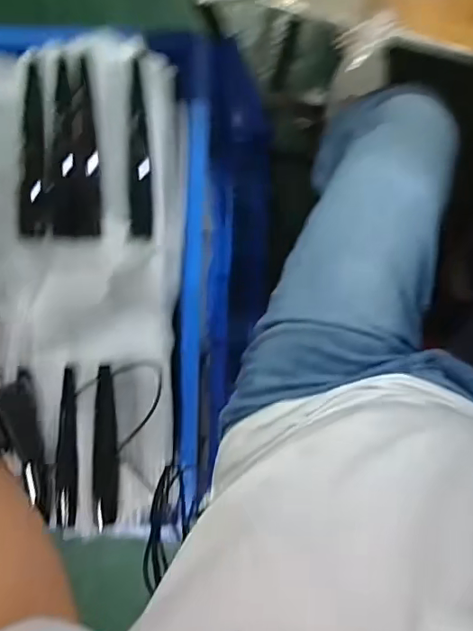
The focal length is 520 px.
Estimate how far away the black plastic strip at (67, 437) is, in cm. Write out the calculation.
Opposite edges: (66, 366), (66, 528)
Actual span ≈ 17.3 cm
Apparent span = 528 - 366 = 162 px
Depth = focal length * actual span / apparent span = 520 * 17.3 / 162 = 55.5 cm
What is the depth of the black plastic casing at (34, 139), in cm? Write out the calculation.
Opposite edges: (33, 60), (32, 238)
Actual span ≈ 17.8 cm
Apparent span = sqrt((33 - 32)^2 + (238 - 60)^2) = 178 px
Depth = focal length * actual span / apparent span = 520 * 17.8 / 178 = 52.0 cm
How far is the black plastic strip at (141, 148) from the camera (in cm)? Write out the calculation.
Opposite edges: (139, 60), (139, 238)
Actual span ≈ 18.3 cm
Apparent span = 238 - 60 = 178 px
Depth = focal length * actual span / apparent span = 520 * 18.3 / 178 = 53.5 cm
